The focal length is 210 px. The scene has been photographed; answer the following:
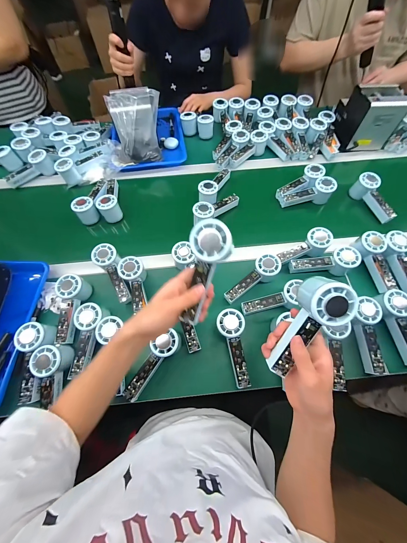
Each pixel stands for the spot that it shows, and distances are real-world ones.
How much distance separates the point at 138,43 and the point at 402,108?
0.963 m

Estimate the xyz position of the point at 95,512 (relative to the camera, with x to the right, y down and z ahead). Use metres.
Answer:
(-0.095, 0.211, 0.186)

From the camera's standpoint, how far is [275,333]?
0.318 meters

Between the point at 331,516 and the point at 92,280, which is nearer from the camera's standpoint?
the point at 331,516

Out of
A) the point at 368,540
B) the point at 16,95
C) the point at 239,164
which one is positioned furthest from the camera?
the point at 16,95

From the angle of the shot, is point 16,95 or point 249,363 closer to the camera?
point 249,363

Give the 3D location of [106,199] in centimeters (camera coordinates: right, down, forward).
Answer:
(-27.0, -20.0, 59.2)

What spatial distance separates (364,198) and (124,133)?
748 millimetres

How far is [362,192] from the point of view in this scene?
63.6 cm

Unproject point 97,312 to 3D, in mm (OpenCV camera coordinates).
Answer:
(-226, 86, 451)

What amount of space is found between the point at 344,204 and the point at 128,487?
877 mm

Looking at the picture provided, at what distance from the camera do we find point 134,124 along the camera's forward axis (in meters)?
0.642

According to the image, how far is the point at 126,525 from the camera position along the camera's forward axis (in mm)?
182

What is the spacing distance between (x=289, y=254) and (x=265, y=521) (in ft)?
1.504

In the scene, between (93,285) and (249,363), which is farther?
(93,285)

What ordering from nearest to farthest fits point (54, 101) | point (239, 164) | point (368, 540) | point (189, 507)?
point (189, 507)
point (368, 540)
point (239, 164)
point (54, 101)

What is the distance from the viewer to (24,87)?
86.1 centimetres

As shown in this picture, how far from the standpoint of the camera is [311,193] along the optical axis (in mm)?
623

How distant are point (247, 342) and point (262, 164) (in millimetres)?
603

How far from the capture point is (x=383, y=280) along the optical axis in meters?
0.498

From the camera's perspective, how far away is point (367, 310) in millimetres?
451

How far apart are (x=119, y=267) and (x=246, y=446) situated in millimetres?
453

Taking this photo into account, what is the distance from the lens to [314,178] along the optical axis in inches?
25.03
